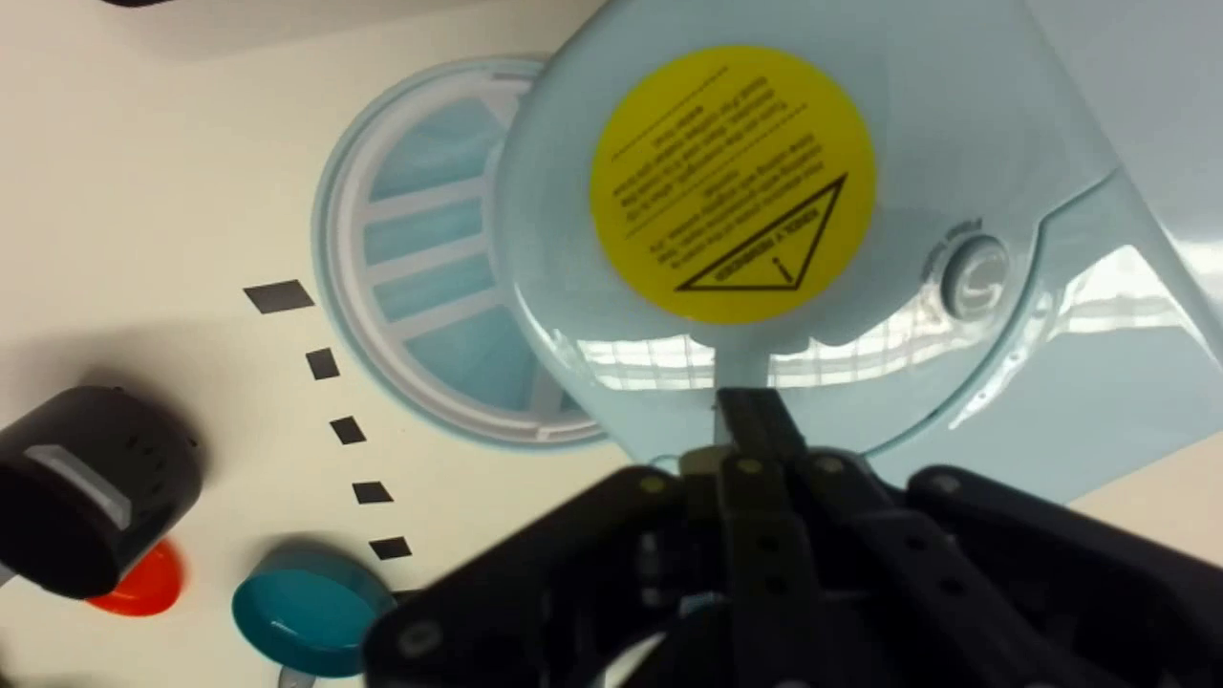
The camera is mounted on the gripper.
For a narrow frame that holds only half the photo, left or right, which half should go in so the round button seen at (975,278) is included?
right

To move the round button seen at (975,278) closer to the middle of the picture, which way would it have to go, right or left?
left

